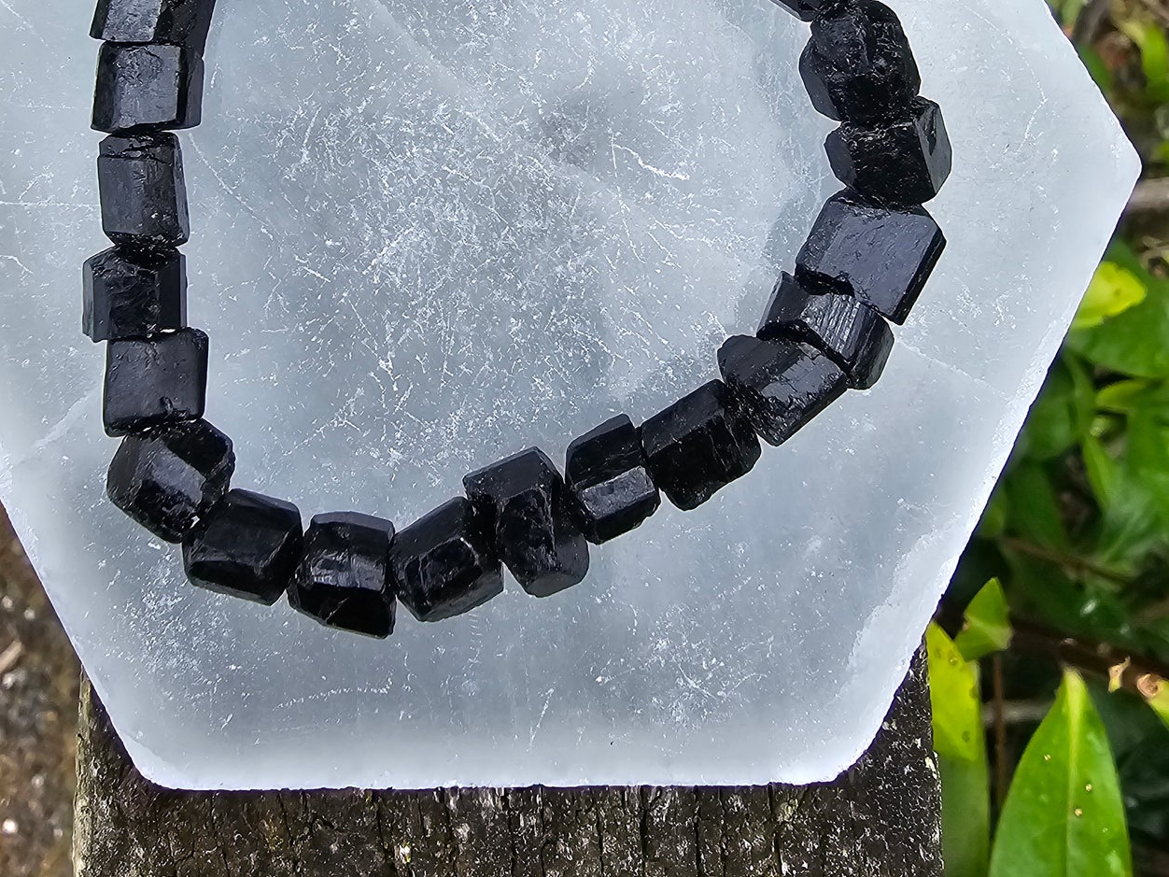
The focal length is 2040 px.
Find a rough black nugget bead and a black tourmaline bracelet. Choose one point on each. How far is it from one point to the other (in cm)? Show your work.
Rough black nugget bead: pixel (532, 523), depth ≈ 17.7 cm
Black tourmaline bracelet: pixel (615, 453), depth ≈ 17.9 cm
Gap in the image plane ≈ 0.9 cm
Depth gap = 17.9 − 17.7 = 0.2 cm
Total distance = √(gap in the image plane² + depth gap²) = √(0.9² + 0.2²) = 0.9 cm
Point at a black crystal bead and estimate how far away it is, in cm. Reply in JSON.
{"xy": [871, 253], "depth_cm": 17.9}
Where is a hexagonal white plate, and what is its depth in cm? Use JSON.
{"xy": [497, 230], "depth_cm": 18.6}
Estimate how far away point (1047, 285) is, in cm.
18.5
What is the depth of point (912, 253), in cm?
17.8
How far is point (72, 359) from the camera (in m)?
0.185
